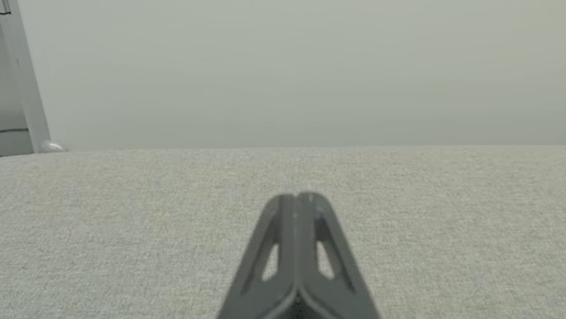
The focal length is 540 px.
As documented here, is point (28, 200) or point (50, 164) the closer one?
point (28, 200)

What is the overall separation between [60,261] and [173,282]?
0.259 feet

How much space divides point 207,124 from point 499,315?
512mm

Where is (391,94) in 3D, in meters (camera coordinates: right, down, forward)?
(0.139, -0.084, 0.689)

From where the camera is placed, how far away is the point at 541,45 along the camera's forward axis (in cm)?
64.9

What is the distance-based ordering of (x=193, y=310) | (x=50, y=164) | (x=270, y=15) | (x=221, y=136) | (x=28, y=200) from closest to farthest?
1. (x=193, y=310)
2. (x=28, y=200)
3. (x=50, y=164)
4. (x=270, y=15)
5. (x=221, y=136)

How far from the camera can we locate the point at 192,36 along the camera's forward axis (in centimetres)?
66.6

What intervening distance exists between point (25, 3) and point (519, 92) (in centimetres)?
62.7

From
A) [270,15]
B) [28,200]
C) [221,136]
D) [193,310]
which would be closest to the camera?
[193,310]

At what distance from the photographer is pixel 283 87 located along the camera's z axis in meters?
0.694

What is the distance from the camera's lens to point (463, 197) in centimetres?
38.8

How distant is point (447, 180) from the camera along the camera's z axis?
1.350ft

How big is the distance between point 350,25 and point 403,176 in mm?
288

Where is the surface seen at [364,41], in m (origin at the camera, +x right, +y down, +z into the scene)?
(0.099, -0.145, 0.658)

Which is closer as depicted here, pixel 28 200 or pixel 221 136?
pixel 28 200

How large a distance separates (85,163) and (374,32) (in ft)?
1.226

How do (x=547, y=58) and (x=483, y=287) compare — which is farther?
(x=547, y=58)

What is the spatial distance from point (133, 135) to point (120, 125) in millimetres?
22

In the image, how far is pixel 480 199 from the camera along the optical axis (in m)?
0.384

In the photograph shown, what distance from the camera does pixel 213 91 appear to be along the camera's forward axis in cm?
70.3

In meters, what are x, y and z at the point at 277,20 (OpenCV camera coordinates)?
(-0.007, -0.169, 0.651)

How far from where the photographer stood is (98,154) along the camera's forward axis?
0.488 meters

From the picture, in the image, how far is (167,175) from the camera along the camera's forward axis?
17.02 inches
